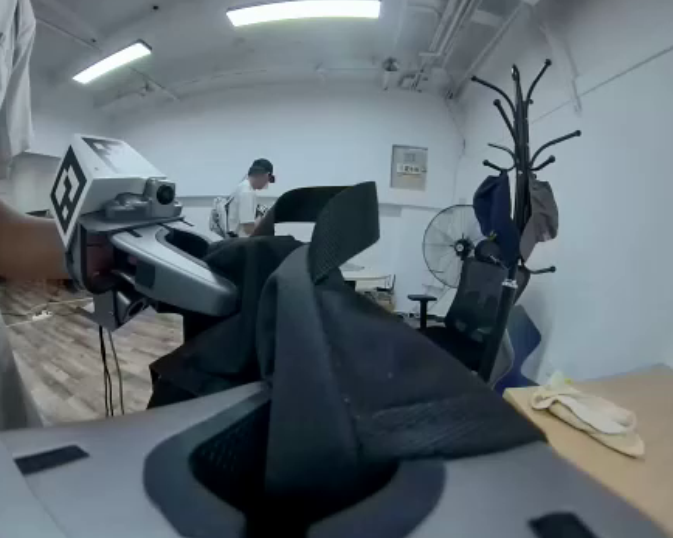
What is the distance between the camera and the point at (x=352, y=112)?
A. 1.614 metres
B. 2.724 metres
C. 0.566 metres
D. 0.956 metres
B.
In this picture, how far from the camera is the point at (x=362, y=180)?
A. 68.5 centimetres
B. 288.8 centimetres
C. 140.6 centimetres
B.
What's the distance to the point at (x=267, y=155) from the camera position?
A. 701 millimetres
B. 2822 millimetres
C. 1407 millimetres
B.
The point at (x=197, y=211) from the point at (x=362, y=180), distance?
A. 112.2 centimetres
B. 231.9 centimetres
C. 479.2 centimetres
B.
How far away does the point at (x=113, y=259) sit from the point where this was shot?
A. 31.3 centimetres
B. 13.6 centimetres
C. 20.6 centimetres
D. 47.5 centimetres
B.
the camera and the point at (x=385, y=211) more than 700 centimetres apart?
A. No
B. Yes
A.
